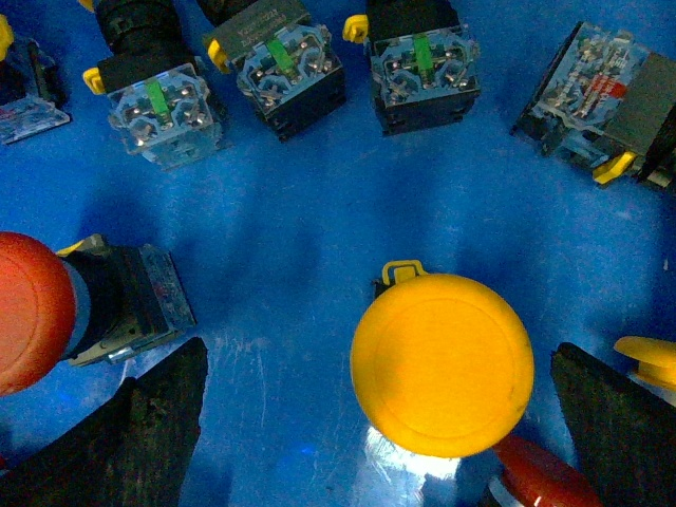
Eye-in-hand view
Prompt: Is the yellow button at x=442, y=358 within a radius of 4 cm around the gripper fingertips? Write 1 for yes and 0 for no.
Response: 1

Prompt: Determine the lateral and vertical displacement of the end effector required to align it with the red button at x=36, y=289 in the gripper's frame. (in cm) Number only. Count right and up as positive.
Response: (-7.7, +1.7)

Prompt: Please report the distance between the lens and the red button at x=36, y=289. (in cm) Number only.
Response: 9.4

